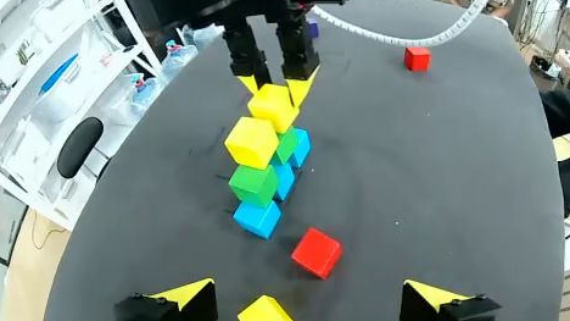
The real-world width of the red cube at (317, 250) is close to four centimetres.
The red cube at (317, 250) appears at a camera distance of twenty-one centimetres.
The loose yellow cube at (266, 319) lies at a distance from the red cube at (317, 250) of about seven centimetres.
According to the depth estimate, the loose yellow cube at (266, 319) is eighteen centimetres from the camera.
